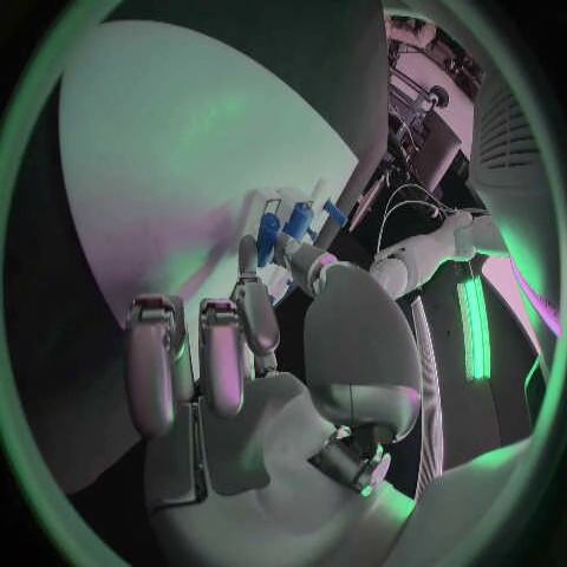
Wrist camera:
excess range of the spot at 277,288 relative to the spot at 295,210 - 9.1 inches
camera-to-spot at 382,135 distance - 12.4 inches
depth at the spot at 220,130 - 2.6 inches
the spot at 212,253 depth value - 4.8 inches
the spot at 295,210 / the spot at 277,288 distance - 9.5 inches
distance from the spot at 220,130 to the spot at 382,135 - 18.8 inches
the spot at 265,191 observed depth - 4.9 inches
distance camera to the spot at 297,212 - 5.8 inches
